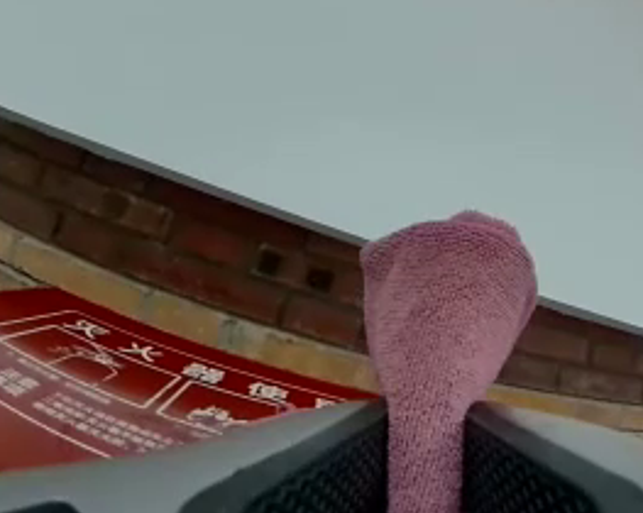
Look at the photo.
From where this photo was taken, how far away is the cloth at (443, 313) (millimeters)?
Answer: It's about 98 millimeters away.
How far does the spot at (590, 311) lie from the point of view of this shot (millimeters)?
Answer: Close to 418 millimeters.
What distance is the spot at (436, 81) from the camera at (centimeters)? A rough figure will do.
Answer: Roughly 43 centimeters.
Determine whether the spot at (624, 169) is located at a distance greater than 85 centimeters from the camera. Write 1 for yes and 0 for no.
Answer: 0
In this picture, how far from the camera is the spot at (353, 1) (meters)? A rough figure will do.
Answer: Looks like 0.43 meters.
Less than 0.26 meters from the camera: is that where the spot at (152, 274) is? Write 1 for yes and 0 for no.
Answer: 0
